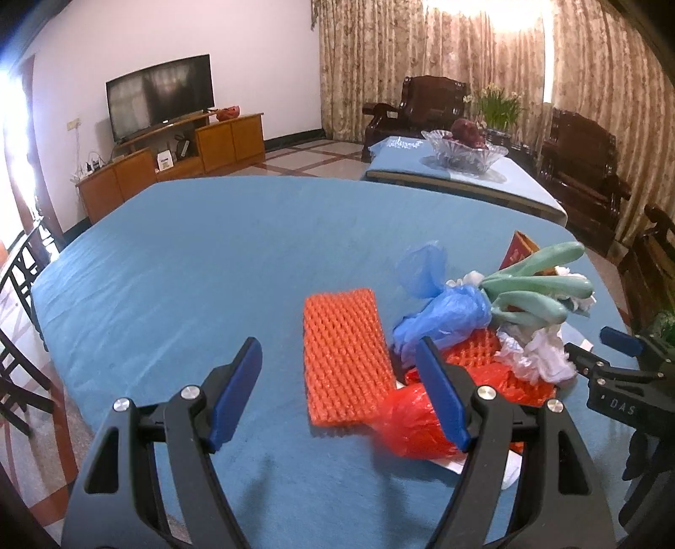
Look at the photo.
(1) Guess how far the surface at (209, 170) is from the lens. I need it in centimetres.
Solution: 229.0 centimetres
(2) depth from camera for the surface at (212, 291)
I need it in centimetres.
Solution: 28.6 centimetres
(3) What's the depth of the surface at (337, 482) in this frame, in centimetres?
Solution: 13.6 centimetres
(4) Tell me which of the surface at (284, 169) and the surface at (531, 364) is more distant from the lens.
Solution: the surface at (284, 169)
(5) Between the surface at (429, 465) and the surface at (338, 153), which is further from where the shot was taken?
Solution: the surface at (338, 153)
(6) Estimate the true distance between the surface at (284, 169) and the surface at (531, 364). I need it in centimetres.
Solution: 258.0 centimetres
